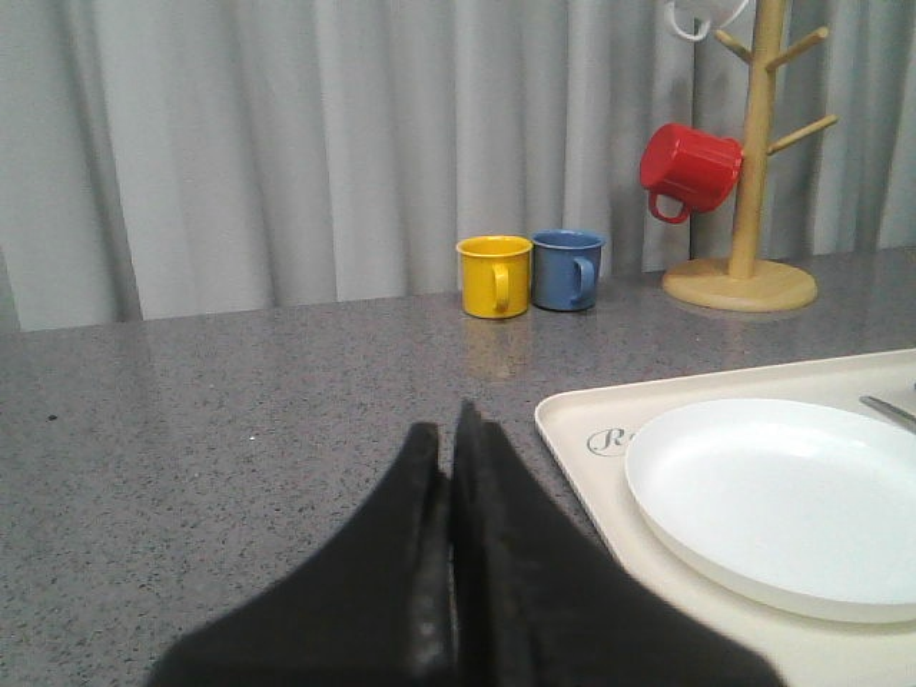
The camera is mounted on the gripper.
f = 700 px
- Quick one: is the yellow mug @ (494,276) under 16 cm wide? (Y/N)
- Y
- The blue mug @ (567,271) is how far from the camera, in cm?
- Its depth is about 68.4 cm.
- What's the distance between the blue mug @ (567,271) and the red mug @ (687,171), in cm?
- Roughly 14.4 cm in a straight line.
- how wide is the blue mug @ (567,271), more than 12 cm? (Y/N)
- N
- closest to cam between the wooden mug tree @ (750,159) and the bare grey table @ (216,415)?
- Closer: the bare grey table
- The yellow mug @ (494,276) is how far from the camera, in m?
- 0.667 m from the camera.
